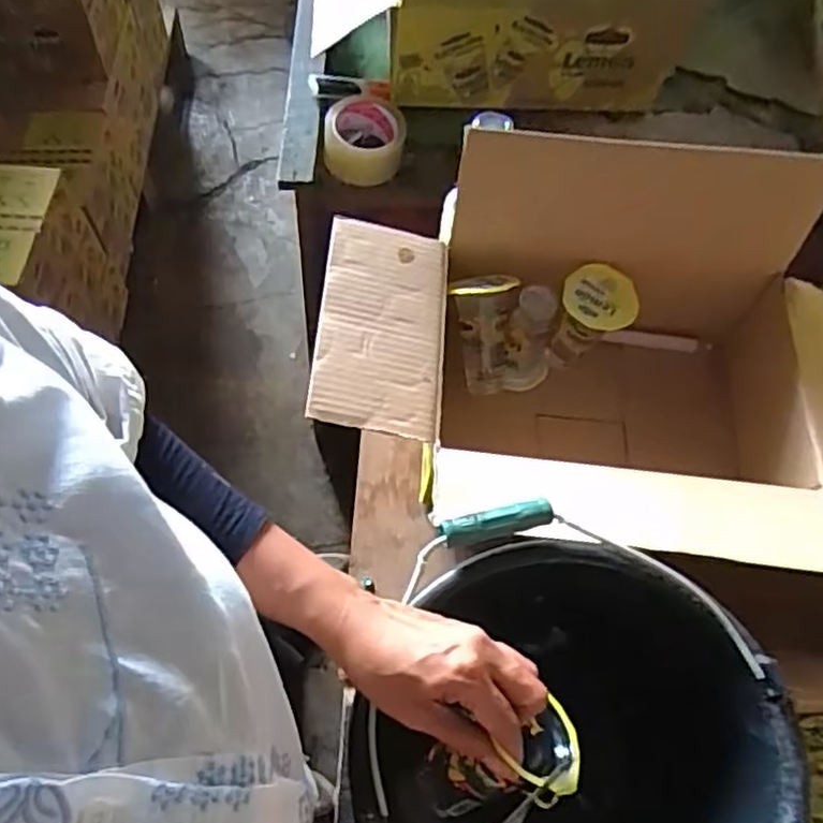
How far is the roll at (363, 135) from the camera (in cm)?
88.6
